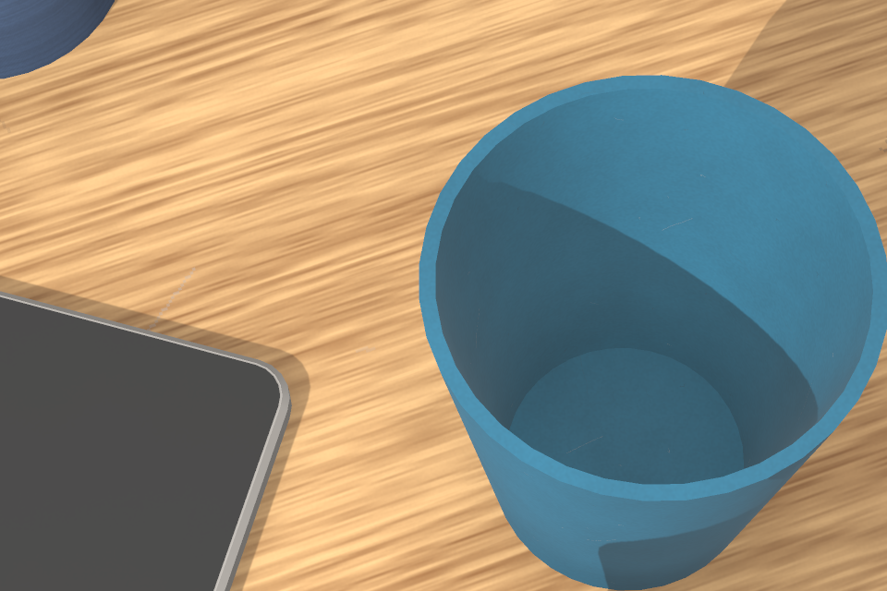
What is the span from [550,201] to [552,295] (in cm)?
3.6

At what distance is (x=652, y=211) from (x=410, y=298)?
0.080 m

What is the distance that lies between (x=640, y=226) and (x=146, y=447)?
4.83 inches

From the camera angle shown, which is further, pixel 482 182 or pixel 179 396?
pixel 179 396

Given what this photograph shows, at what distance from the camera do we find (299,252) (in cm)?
47.6

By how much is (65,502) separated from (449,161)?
4.88 inches

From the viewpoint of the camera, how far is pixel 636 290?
0.438 metres

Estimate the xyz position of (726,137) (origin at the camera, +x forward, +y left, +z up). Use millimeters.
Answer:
(384, -55, 31)

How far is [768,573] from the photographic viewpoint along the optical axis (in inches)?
17.34

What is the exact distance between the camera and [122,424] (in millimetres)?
451

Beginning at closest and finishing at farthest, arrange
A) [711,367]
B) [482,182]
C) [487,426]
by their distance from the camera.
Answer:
[487,426] < [482,182] < [711,367]

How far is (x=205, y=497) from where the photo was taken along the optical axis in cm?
44.3

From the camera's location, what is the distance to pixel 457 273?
0.382m

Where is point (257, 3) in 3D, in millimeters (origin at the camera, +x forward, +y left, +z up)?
(506, 47, 74)

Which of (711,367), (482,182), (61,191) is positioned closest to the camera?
(482,182)

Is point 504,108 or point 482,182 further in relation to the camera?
point 504,108

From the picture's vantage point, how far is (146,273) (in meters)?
0.475

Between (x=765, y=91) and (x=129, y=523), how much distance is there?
0.611 feet

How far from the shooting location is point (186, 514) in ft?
1.448

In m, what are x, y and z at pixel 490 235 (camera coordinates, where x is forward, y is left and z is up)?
(0.392, -0.009, 0.012)

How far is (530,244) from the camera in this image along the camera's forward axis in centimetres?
40.9

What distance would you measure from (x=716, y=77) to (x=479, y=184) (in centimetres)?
13.5

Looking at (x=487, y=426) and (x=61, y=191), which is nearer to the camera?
(x=487, y=426)
